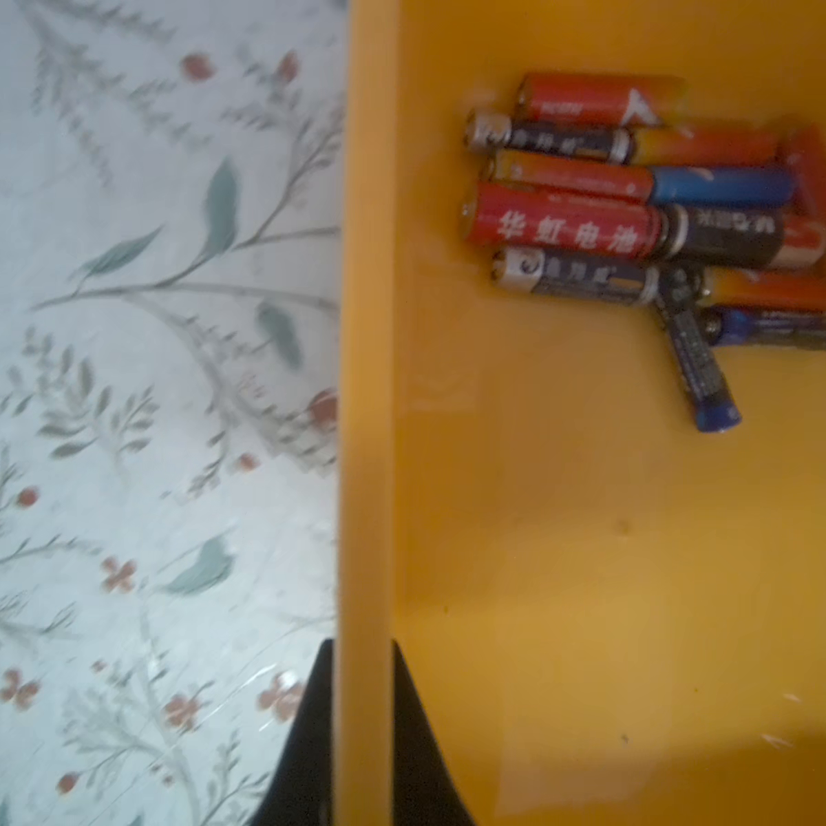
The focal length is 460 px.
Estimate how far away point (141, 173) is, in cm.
14.8
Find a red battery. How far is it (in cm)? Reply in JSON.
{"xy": [503, 216], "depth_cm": 11.8}
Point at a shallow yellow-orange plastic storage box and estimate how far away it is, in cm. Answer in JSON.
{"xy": [705, 629], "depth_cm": 13.5}
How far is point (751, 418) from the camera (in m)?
0.133
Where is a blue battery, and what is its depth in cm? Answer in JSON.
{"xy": [682, 184], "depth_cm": 12.1}
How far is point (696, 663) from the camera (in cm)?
13.5
